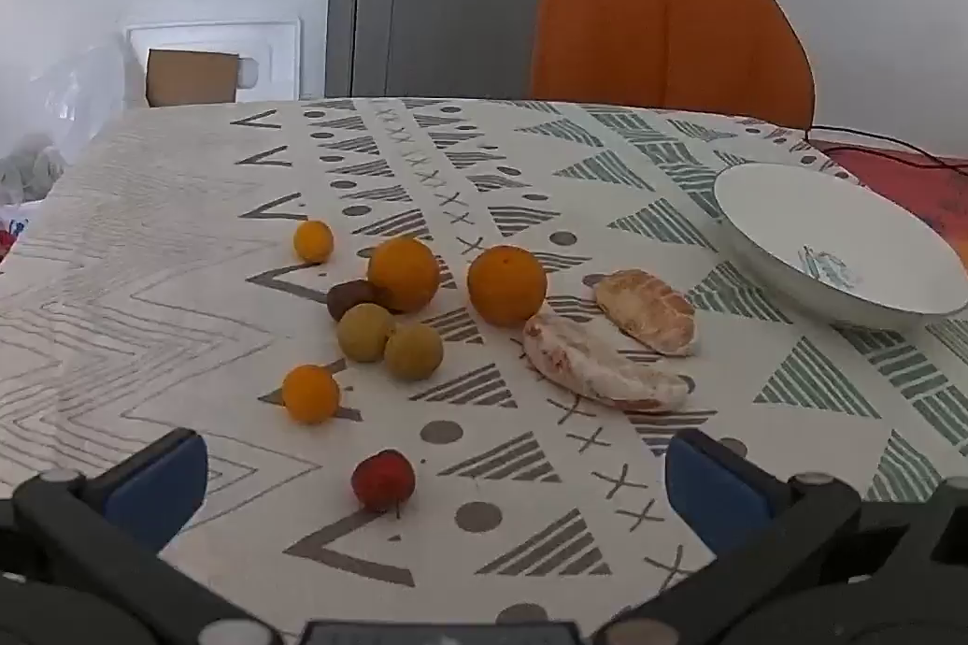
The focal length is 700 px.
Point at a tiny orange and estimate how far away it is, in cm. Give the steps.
Pixel: (308, 390)
Edge pixels: (281, 394), (340, 394)
Size in pixels = 340 − 281 = 59 px
Actual size ≈ 2.5 cm
Distance = focal length × actual size / size in pixels = 700 × 2.5 / 59 = 29.7 cm
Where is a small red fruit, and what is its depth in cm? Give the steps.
Pixel: (381, 479)
Edge pixels: (357, 497), (411, 468)
Size in pixels = √((411 − 357)² + (497 − 468)²) = 61 px
Actual size ≈ 2.3 cm
Distance = focal length × actual size / size in pixels = 700 × 2.3 / 61 = 26.4 cm
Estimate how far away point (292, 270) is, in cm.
38.3
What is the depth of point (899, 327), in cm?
36.2
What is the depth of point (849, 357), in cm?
36.7
